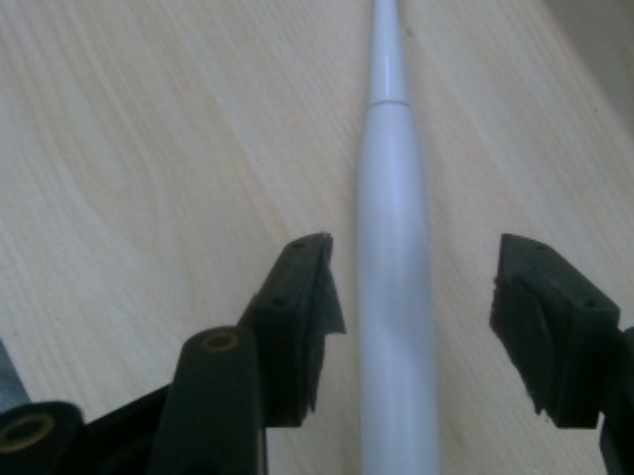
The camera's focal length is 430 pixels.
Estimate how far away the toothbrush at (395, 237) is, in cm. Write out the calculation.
Physical span ≈ 2.3 cm
Endpoints: (359, 238), (426, 237)
Apparent span = √((426 - 359)² + (238 - 237)²) = 67 px
Depth = focal length × physical span / apparent span = 430 × 2.3 / 67 = 14.8 cm
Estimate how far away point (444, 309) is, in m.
0.159
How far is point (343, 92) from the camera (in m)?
0.168
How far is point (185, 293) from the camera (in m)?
0.160
